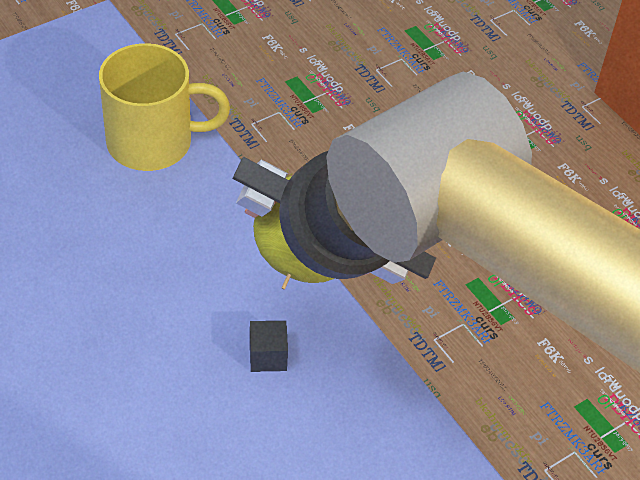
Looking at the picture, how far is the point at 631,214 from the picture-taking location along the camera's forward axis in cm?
214.0

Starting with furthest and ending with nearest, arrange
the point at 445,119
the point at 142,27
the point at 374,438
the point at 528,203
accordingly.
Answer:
the point at 142,27 → the point at 374,438 → the point at 445,119 → the point at 528,203

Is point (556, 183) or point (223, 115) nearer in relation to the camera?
point (556, 183)

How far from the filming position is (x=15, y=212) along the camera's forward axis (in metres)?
1.18

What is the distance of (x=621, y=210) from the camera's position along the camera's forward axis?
2.14 meters

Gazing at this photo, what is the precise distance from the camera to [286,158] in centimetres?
217.6

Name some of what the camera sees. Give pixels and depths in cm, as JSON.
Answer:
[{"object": "mug", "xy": [155, 123], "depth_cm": 116.9}]

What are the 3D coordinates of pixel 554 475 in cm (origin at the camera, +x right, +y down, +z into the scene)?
(32.7, 32.9, 183.0)

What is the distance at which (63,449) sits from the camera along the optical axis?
1029 millimetres

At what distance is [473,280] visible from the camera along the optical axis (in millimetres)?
2037

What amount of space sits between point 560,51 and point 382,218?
1818mm

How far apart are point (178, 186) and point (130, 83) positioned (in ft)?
0.36

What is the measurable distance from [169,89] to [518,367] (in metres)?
0.89

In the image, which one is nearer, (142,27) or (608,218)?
(608,218)

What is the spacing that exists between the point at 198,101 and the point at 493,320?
25.46 inches

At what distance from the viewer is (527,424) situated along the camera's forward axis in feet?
6.17

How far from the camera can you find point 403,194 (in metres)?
0.61

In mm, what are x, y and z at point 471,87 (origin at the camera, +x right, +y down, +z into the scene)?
(74, -74, 639)
